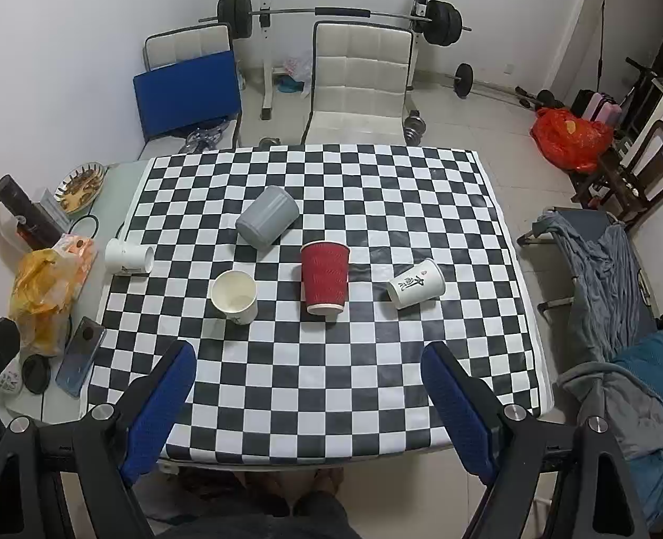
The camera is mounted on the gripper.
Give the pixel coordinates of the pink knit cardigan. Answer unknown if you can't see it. unknown
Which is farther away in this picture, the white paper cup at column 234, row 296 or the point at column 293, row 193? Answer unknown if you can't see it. point at column 293, row 193
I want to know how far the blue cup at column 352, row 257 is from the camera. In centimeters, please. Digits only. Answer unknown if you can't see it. unknown
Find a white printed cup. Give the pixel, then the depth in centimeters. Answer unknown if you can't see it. column 417, row 289, 55.5 cm
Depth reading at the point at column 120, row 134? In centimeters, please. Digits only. 100.0
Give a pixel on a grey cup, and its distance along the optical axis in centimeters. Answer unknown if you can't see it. column 268, row 217, 58.7 cm
